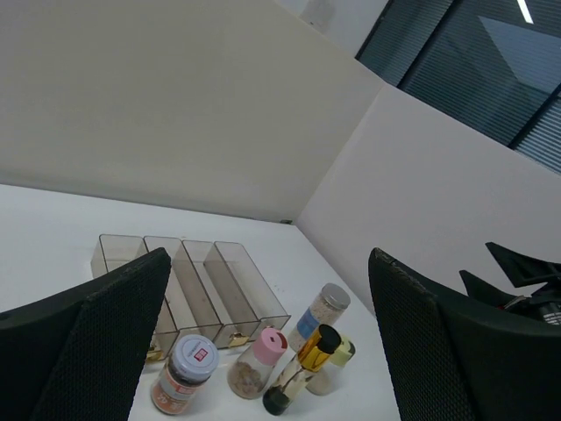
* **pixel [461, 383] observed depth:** 70mm
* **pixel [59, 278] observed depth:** 542mm
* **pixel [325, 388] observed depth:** 624mm
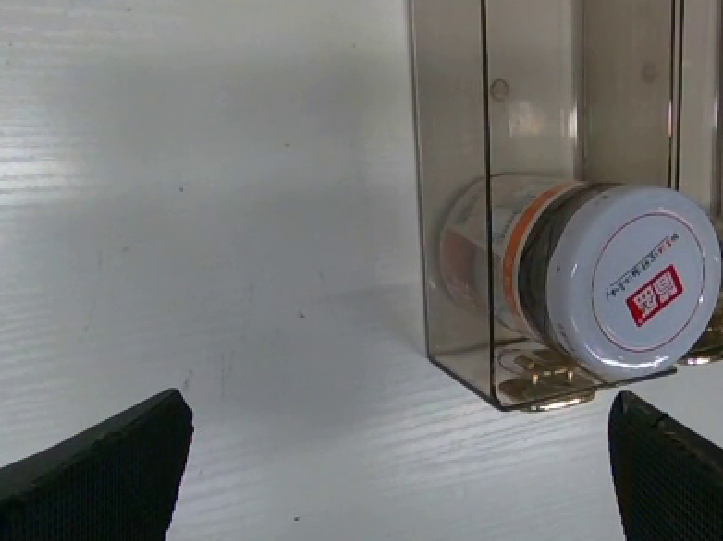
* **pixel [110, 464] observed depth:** 113mm
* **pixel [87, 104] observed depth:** 254mm
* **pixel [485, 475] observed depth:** 326mm
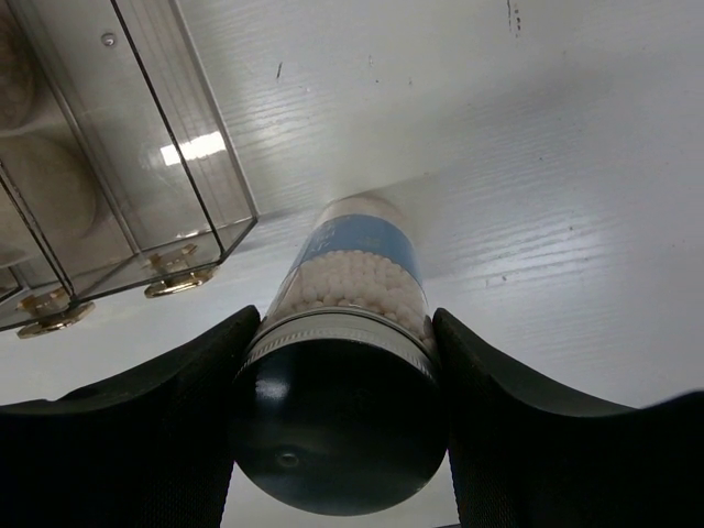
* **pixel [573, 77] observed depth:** 215mm
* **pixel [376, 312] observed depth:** 115mm
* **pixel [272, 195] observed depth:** 243mm
